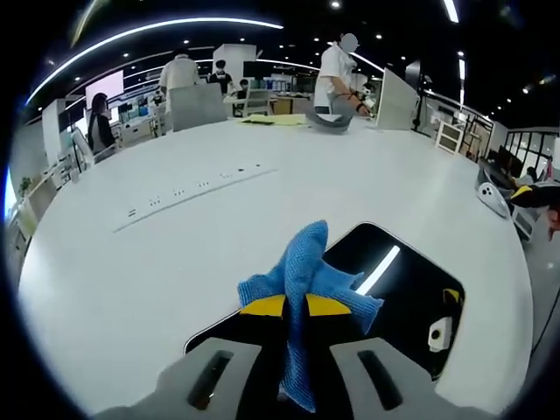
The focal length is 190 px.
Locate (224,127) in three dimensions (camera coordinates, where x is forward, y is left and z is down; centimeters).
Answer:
(63.5, 25.5, -34.0)

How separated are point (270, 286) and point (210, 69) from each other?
676.8cm

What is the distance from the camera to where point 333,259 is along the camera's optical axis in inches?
6.36

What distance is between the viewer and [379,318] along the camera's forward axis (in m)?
0.12

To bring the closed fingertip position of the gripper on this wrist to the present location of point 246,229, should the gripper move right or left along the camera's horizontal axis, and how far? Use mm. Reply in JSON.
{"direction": "left", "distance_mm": 44}

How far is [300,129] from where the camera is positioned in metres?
0.61

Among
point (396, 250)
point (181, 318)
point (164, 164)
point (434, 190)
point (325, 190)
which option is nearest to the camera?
point (181, 318)

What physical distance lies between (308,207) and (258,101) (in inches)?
116.70

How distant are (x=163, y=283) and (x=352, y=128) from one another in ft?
2.80

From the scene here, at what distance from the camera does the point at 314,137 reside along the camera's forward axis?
0.52 meters

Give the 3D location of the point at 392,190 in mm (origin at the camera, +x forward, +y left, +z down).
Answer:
(288, -181, -42)

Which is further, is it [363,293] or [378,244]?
[378,244]

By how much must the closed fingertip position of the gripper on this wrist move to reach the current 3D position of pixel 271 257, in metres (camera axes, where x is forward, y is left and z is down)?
(0.043, 0.014, -0.010)

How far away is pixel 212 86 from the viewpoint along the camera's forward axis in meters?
1.13

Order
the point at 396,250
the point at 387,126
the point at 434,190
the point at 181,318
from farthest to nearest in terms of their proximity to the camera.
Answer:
1. the point at 387,126
2. the point at 434,190
3. the point at 396,250
4. the point at 181,318

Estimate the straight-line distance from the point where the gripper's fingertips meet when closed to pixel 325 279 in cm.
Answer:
3.1

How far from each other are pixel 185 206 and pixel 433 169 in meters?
0.64

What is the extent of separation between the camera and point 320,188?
274mm

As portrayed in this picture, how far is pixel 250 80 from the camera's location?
10.971 feet

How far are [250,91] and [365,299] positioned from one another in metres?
2.94

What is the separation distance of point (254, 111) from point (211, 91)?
1597 mm

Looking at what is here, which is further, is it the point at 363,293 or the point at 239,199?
the point at 239,199

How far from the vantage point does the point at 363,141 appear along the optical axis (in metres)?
0.56

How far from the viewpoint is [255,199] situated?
241mm

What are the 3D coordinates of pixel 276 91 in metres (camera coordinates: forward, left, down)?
(4.779, 0.394, -3.775)

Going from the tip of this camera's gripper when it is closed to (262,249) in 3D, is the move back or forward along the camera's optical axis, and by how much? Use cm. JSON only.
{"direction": "forward", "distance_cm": 5.0}

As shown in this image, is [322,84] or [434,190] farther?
[322,84]
